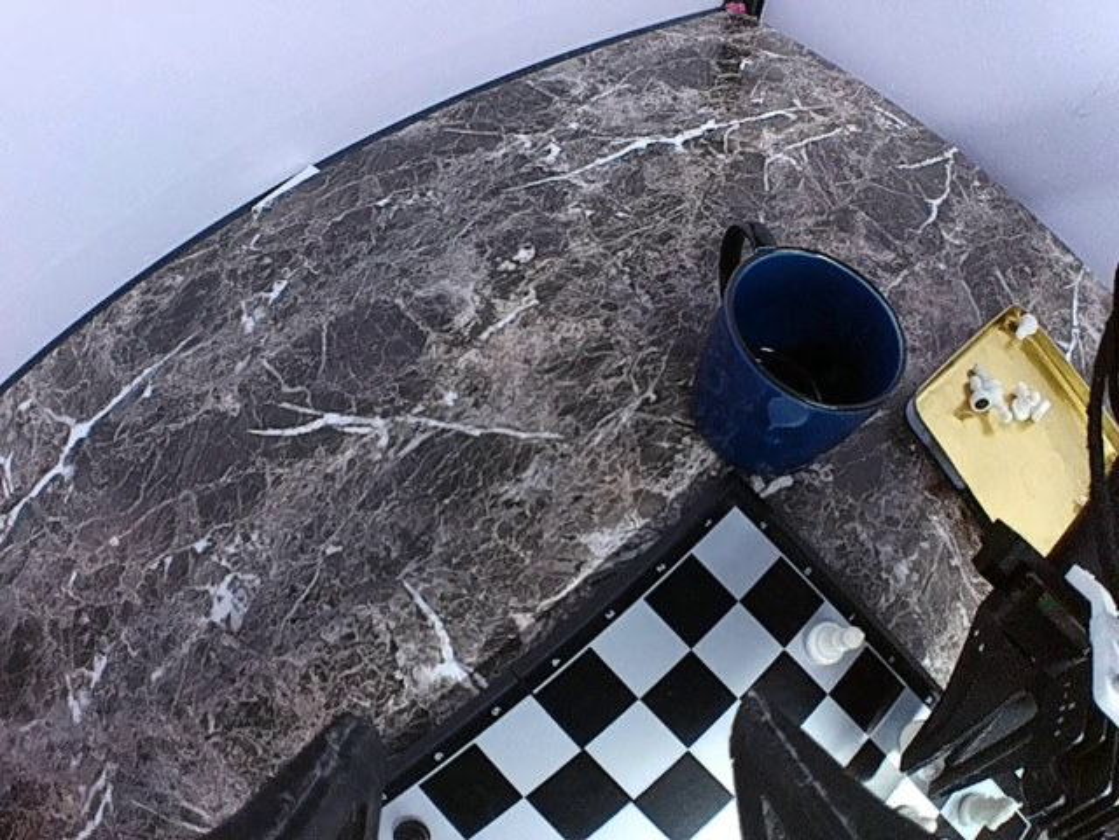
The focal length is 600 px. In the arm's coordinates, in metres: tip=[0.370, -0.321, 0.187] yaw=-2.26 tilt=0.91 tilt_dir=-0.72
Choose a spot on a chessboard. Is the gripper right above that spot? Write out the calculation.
Chessboard: pixel (600, 739)
Going straight down, the gripper lands at: (542, 729)
Error right in the picture ≈ 0.024 m
Error up in the picture ≈ -0.006 m
Picture right, in the arm's axes = (cos(yaw), sin(yaw)) = (cos(-2.26), sin(-2.26)) = (-0.636, -0.772)
Picture up, in the arm's axes = (-sin(yaw), cos(yaw)) = (0.772, -0.636)
Move = error right × picture right + error up × picture up = 0.024 × (-0.636, -0.772) + (-0.006) × (0.772, -0.636) = (-0.020, -0.015) m
Goal = tip + move = (0.370, -0.321) + (-0.020, -0.015) = (0.350, -0.336) m
Distance to move = √((-0.020)² + (-0.015)²) = 0.025 m
Lined up (within 0.02 m)? 0.025 ≥ 0.02, so no
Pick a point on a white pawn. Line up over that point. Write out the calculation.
White pawn: pixel (829, 639)
Going straight down, the gripper lands at: (542, 729)
Error right in the picture ≈ 0.129 m
Error up in the picture ≈ 0.030 m
Picture right, in the arm's axes = (cos(yaw), sin(yaw)) = (cos(-2.26), sin(-2.26)) = (-0.636, -0.772)
Picture up, in the arm's axes = (-sin(yaw), cos(yaw)) = (0.772, -0.636)
Move = error right × picture right + error up × picture up = 0.129 × (-0.636, -0.772) + 0.030 × (0.772, -0.636) = (-0.059, -0.119) m
Goal = tip + move = (0.370, -0.321) + (-0.059, -0.119) = (0.311, -0.440) m
Distance to move = √((-0.059)² + (-0.119)²) = 0.133 m
Lined up already (within 0.02 m)? 0.133 ≥ 0.02, so no
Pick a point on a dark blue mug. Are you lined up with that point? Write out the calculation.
Dark blue mug: pixel (801, 359)
Going straight down, the gripper lands at: (542, 729)
Error right in the picture ≈ 0.146 m
Error up in the picture ≈ 0.184 m
Picture right, in the arm's axes = (cos(yaw), sin(yaw)) = (cos(-2.26), sin(-2.26)) = (-0.636, -0.772)
Picture up, in the arm's axes = (-sin(yaw), cos(yaw)) = (0.772, -0.636)
Move = error right × picture right + error up × picture up = 0.146 × (-0.636, -0.772) + 0.184 × (0.772, -0.636) = (0.049, -0.230) m
Goal = tip + move = (0.370, -0.321) + (0.049, -0.230) = (0.419, -0.551) m
Distance to move = √(0.049² + (-0.230)²) = 0.235 m
Lined up (within 0.02 m)? 0.235 ≥ 0.02, so no
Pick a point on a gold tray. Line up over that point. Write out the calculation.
Gold tray: pixel (1023, 471)
Going straight down, the gripper lands at: (542, 729)
Error right in the picture ≈ 0.312 m
Error up in the picture ≈ 0.117 m
Picture right, in the arm's axes = (cos(yaw), sin(yaw)) = (cos(-2.26), sin(-2.26)) = (-0.636, -0.772)
Picture up, in the arm's axes = (-sin(yaw), cos(yaw)) = (0.772, -0.636)
Move = error right × picture right + error up × picture up = 0.312 × (-0.636, -0.772) + 0.117 × (0.772, -0.636) = (-0.108, -0.315) m
Goal = tip + move = (0.370, -0.321) + (-0.108, -0.315) = (0.262, -0.636) m
Distance to move = √((-0.108)² + (-0.315)²) = 0.333 m
Lined up already (within 0.02 m)? 0.333 ≥ 0.02, so no
